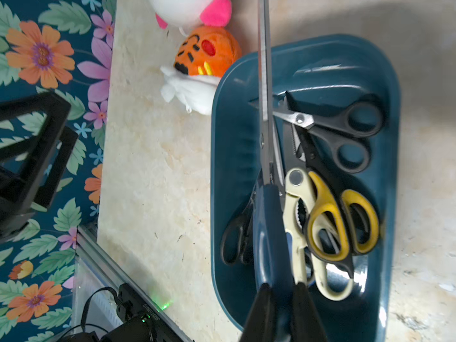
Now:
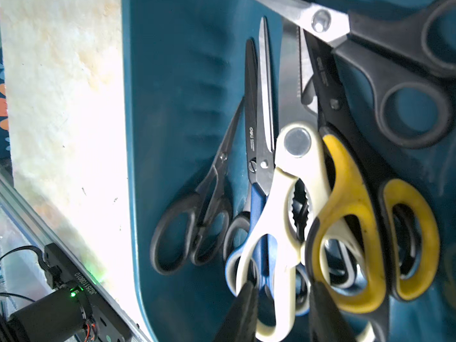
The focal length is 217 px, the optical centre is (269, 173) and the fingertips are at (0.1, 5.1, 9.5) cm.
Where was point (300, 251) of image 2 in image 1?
[304, 238]
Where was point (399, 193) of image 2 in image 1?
[351, 197]
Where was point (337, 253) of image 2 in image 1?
[327, 238]
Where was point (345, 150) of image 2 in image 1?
[319, 178]
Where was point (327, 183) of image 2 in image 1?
[314, 197]
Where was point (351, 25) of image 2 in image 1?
[314, 119]
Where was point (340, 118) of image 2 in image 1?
[316, 162]
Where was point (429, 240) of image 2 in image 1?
[372, 220]
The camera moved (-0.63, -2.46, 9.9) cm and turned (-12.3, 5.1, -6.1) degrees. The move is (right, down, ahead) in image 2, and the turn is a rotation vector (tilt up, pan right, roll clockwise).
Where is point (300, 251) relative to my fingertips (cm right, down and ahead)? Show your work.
Match in image 1: (304, 238)
Lens distortion: small
Without the rotation = (304, 238) rotated by (12.3, -5.1, 6.1) degrees = (279, 191)
Disparity in y = 191 − 251 = -60 px
Pixels from centre = 191 − 173 = 18 px
Depth = (focal length × move down − pixels from centre × move ahead) ÷ disparity = (217 × (-2.46) − 18 × 9.9) ÷ (-60) = (-533.82 − 178.2) ÷ (-60) = -712.02 ÷ (-60) = 11.9 cm
Right of the camera ≈ 1.7 cm
Down from the camera ≈ 4.0 cm
From the fingertips = (right, down, depth) − fingertips = (1.7, 4.0, 11.9) − (0.1, 5.1, 9.5) = (1.6, -1.1, 2.4) cm
Would closing now pinch that exact spot? no
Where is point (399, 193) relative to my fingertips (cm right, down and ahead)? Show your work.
Match in image 1: (351, 197)
Lens distortion: small
Without the rotation = (351, 197) rotated by (12.3, -5.1, 6.1) degrees = (329, 158)
Disparity in x = 329 − 399 = -70 px
Pixels from centre = 329 − 269 = 60 px
Depth = (focal length × move right − pixels from centre × move ahead) ÷ disparity = (217 × (-0.63) − 60 × 9.9) ÷ (-70) = (-136.71 − 594) ÷ (-70) = -730.71 ÷ (-70) = 10.4 cm
Right of the camera = (x − centre x) × depth ÷ focal length = (399 − 269) × 10.4 ÷ 217 = 6.2 cm
Down from the camera = (y − centre y) × depth ÷ focal length = (193 − 173) × 10.4 ÷ 217 = 1.0 cm
From the fingertips = (right, down, depth) − fingertips = (6.2, 1.0, 10.4) − (0.1, 5.1, 9.5) = (6.1, -4.1, 0.9) cm
Would closing now pinch that exact spot? no
